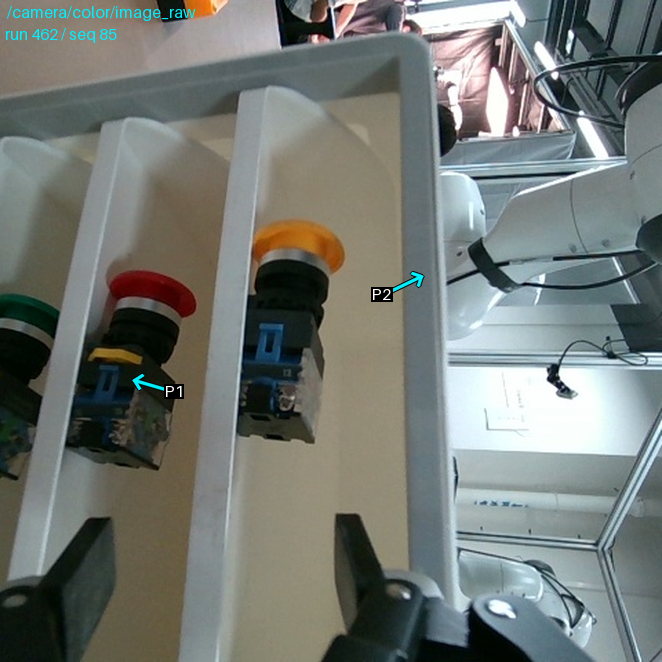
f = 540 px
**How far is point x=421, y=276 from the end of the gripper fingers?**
10 cm

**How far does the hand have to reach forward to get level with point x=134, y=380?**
4 cm

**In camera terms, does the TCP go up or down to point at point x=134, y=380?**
Up

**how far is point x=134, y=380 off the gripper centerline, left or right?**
4 cm left

